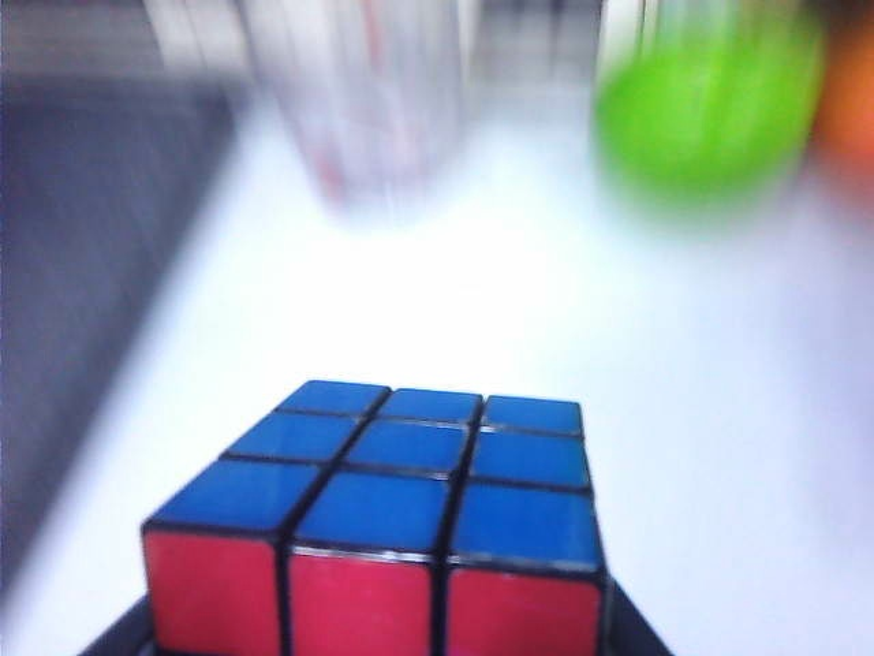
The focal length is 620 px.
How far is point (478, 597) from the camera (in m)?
0.071
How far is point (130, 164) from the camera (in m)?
0.281
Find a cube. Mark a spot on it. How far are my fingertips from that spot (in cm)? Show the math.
Where the fingertips would meet: pixel (386, 568), depth ≈ 9.6 cm
Cube: pixel (362, 561), depth ≈ 7.2 cm
Ahead = object depth − fingertip depth = 7.2 − 9.6 = -2.4 cm
Right of the fingertips ≈ -0.1 cm
Down from the fingertips ≈ -1.0 cm
Total distance = √(ahead² + right² + down²) = √((-2.4)² + (-0.1)² + (-1.0)²) = 2.6 cm
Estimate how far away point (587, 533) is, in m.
0.077
